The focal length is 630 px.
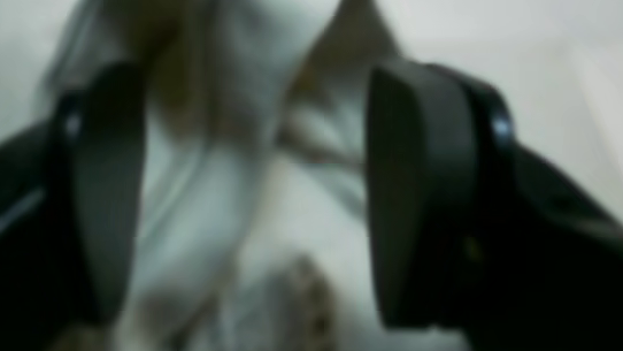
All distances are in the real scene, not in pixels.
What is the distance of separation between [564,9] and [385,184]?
0.797 feet

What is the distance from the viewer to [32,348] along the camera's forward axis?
0.271 ft

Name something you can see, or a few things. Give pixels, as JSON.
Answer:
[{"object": "shirt", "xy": [252, 67]}]

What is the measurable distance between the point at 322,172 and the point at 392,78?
0.097 m

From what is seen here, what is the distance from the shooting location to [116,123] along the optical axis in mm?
100

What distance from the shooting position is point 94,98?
0.088 m

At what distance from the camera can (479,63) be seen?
26.5 centimetres

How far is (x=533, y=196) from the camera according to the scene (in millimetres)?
82

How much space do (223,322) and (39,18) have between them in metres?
0.104

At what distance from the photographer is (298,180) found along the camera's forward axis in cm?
19.1

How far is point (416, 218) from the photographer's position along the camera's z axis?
8.7 cm

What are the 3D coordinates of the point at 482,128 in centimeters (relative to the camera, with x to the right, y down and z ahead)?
(2.3, -0.7, 8.6)

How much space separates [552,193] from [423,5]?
0.628 feet

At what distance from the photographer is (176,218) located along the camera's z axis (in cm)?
16.5

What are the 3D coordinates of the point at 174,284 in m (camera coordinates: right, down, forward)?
(-0.036, 0.028, 0.163)
